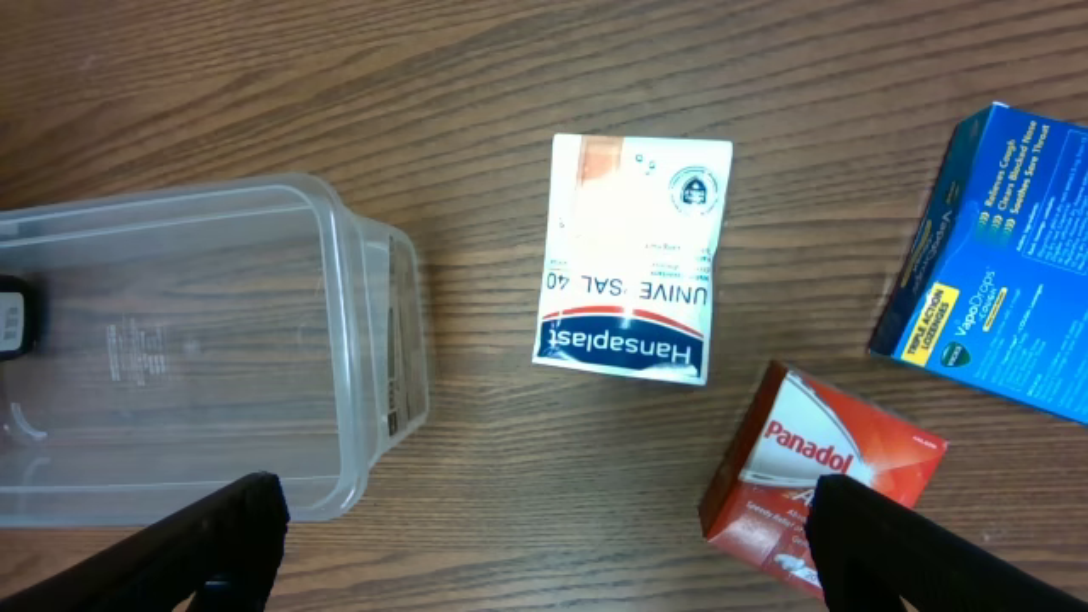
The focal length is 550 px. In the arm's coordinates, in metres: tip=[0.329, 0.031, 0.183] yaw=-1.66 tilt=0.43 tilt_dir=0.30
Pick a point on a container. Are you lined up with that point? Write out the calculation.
Container: pixel (225, 364)
Where the gripper would land: (599, 370)
Error right in the picture: about -0.225 m
Error up in the picture: about -0.011 m
Picture right, in the arm's axes = (cos(yaw), sin(yaw)) = (cos(-1.66), sin(-1.66)) = (-0.089, -0.996)
Picture up, in the arm's axes = (-sin(yaw), cos(yaw)) = (0.996, -0.089)
Move = error right * picture right + error up * picture up = -0.225 * (-0.089, -0.996) + (-0.011) * (0.996, -0.089) = (0.009, 0.225) m
Goal = tip + move = (0.329, 0.031) + (0.009, 0.225) = (0.338, 0.256) m
Length of the move = sqrt(0.009^2 + 0.225^2) = 0.225 m
Lined up (within 0.02 m)? 0.225 >= 0.02, so no
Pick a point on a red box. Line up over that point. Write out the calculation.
Red box: pixel (813, 432)
Where the gripper would land: (599, 370)
Error right in the picture: about 0.094 m
Error up in the picture: about -0.026 m
Picture right, in the arm's axes = (cos(yaw), sin(yaw)) = (cos(-1.66), sin(-1.66)) = (-0.089, -0.996)
Picture up, in the arm's axes = (-sin(yaw), cos(yaw)) = (0.996, -0.089)
Move = error right * picture right + error up * picture up = 0.094 * (-0.089, -0.996) + (-0.026) * (0.996, -0.089) = (-0.034, -0.091) m
Goal = tip + move = (0.329, 0.031) + (-0.034, -0.091) = (0.295, -0.060) m
Length of the move = sqrt((-0.034)^2 + (-0.091)^2) = 0.097 m
Lined up before moving (within 0.02 m)? 0.097 >= 0.02, so no
